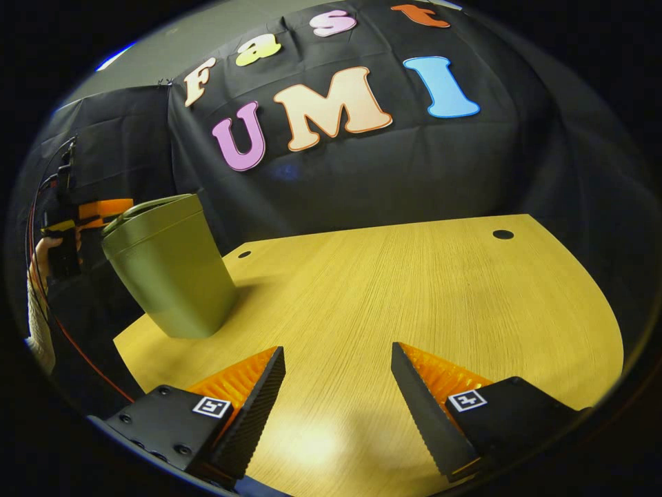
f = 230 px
Where along the depth axis is the spot at pixel <225, 326>, counting from the camera?
Answer:
about 40.0 cm
When you look at this photo, can you tell me which of the two, the closed bin at <169, 276> or the spot at pixel <418, 186>, is positioned farther away from the camera that took it?
Answer:
the spot at pixel <418, 186>
Tell me whether the spot at pixel <467, 292> is closer to the camera than the spot at pixel <292, 254>. True or false?
Answer:
true
Which is closer to the camera if you compare the spot at pixel <376, 170> and the spot at pixel <345, 310>?
Answer:
the spot at pixel <345, 310>
is the spot at pixel <365, 309> further away than 50 cm from cam
True or false?
Answer:
false
What is the Euclidean distance between the spot at pixel <376, 170> and the closed bin at <169, 276>?
Answer:
about 61.5 cm
